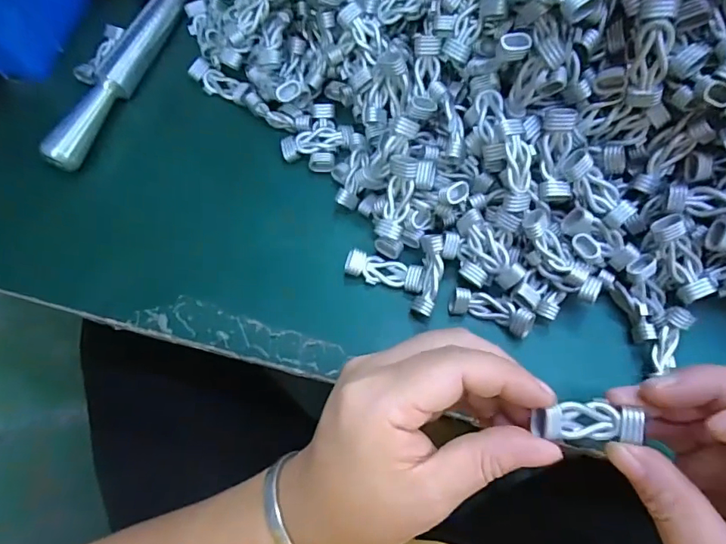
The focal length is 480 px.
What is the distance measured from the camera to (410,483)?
0.18 meters

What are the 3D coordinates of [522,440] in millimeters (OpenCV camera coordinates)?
(62, 65, 181)

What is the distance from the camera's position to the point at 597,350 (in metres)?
0.26

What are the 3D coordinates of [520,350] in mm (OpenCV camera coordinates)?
(88, 44, 262)

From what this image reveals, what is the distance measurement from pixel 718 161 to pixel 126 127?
352 millimetres

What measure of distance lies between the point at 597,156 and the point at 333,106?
15.8 centimetres

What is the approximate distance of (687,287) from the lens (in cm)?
23.6

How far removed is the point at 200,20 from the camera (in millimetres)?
332

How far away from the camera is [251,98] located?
0.30 metres

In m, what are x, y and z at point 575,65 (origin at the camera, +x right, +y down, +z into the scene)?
(0.104, -0.101, 0.228)

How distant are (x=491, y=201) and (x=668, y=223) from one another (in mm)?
88

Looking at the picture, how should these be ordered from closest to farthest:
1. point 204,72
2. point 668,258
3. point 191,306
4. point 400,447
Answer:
point 400,447 → point 668,258 → point 191,306 → point 204,72

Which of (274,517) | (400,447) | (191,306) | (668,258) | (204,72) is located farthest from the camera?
(204,72)

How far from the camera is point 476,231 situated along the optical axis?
0.25m

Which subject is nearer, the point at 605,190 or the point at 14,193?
the point at 605,190

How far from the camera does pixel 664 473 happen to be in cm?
17.9

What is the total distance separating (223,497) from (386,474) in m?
0.10

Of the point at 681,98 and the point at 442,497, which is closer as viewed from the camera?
the point at 442,497

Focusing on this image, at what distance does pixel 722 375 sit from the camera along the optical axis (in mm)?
174

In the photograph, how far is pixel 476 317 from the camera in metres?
0.26

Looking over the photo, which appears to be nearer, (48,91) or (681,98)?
(681,98)

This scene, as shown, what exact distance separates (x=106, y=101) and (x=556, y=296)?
0.971ft

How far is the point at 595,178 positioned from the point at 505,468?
15.1 cm
